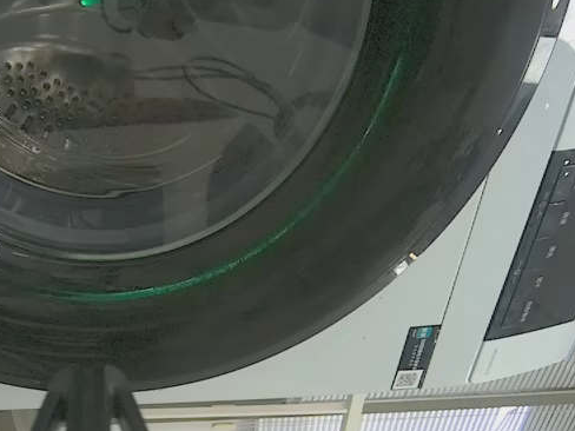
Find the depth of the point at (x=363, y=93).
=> 34.4 centimeters.
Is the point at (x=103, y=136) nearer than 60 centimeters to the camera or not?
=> Yep.
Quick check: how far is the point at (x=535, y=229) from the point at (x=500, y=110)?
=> 14.2 centimeters.
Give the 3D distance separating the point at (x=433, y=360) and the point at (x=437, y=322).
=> 4.0 centimeters.
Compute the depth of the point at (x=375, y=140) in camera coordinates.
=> 34.8 centimeters.
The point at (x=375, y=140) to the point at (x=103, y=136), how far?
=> 15.9 centimeters.
